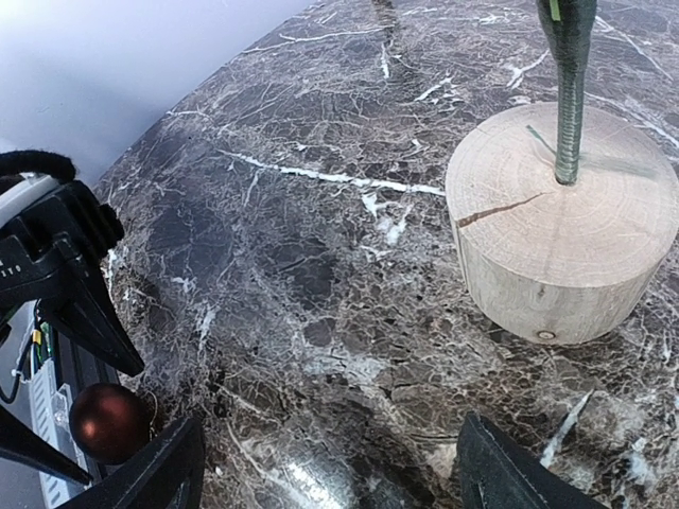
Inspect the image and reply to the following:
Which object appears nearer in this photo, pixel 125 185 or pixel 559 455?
pixel 559 455

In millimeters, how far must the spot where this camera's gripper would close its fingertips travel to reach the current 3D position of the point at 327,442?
57

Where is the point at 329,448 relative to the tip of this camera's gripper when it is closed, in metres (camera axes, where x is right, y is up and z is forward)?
(-0.001, -0.031, 0.048)

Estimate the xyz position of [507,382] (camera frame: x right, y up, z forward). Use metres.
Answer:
(0.071, -0.050, 0.127)

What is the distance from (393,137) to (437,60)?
0.357 feet

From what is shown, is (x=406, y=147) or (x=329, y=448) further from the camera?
(x=406, y=147)

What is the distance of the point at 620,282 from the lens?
84 millimetres

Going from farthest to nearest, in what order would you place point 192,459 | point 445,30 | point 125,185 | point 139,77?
point 139,77, point 125,185, point 445,30, point 192,459

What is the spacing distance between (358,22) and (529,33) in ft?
0.762

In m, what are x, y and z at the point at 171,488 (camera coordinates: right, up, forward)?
(-0.040, -0.058, 0.072)

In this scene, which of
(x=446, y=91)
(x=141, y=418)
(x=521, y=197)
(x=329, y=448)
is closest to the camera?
(x=521, y=197)

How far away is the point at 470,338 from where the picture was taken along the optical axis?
0.144m

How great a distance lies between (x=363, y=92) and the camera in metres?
0.289

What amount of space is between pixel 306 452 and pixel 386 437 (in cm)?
3.7

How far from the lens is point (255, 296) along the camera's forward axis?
0.209 meters

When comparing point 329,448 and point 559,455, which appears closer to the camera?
point 559,455

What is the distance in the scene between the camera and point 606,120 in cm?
11.3

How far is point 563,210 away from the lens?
0.104m

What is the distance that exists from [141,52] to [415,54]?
0.447 m

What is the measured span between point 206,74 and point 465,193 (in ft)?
1.932

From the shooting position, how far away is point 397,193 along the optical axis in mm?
208

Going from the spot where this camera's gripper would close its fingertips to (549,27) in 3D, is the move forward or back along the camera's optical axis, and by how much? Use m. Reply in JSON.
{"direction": "back", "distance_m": 0.027}

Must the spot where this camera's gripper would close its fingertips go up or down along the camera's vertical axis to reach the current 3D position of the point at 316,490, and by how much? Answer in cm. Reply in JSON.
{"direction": "down", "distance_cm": 4.7}

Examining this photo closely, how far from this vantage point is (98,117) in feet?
1.572

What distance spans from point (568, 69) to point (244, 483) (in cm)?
20.1

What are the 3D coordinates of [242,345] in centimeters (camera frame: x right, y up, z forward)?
(-4.8, -4.9, 19.2)

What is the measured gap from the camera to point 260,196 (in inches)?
10.29
